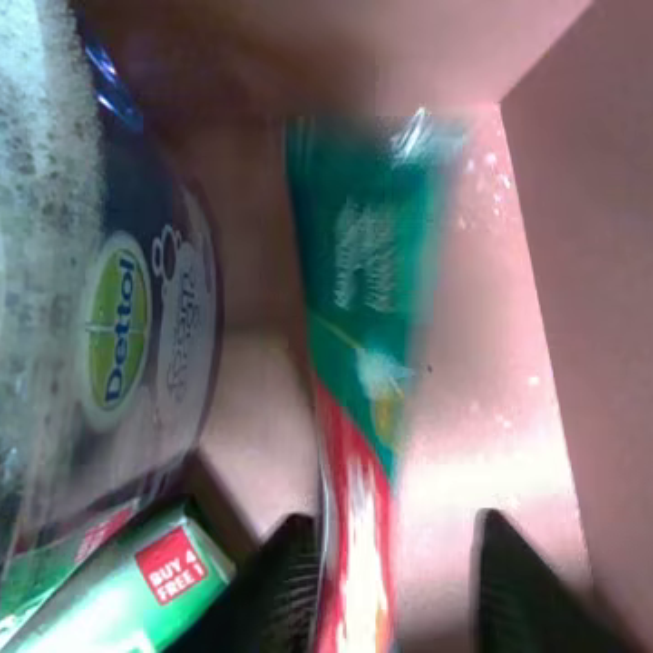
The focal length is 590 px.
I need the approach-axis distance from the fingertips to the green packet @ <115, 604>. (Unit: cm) 1.2 centimeters
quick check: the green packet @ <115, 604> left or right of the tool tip left
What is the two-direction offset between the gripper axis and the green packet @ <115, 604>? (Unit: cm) left: 5.4 centimeters, down: 3.2 centimeters
